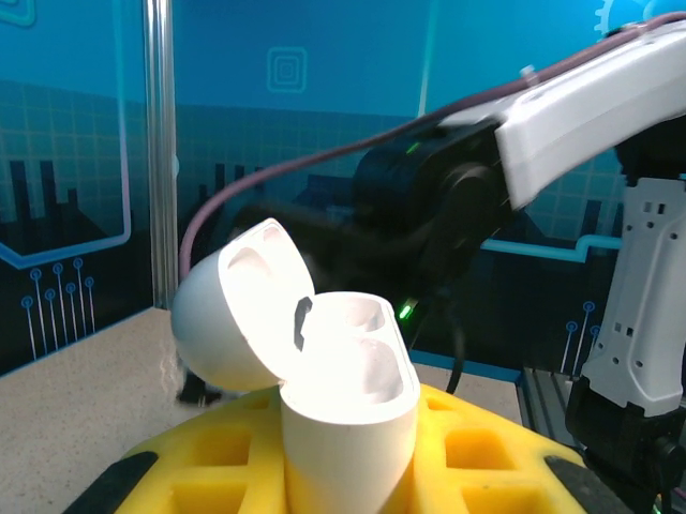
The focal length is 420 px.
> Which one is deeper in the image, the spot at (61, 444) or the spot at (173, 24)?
spot at (173, 24)
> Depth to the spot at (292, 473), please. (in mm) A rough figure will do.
60
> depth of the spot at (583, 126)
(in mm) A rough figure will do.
243
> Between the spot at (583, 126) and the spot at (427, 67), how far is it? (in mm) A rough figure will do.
483
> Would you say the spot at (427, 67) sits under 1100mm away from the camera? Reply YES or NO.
YES.
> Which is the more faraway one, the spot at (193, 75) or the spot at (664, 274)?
spot at (193, 75)
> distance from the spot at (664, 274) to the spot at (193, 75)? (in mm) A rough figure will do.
794
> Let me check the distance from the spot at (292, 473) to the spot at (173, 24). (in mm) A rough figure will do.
912
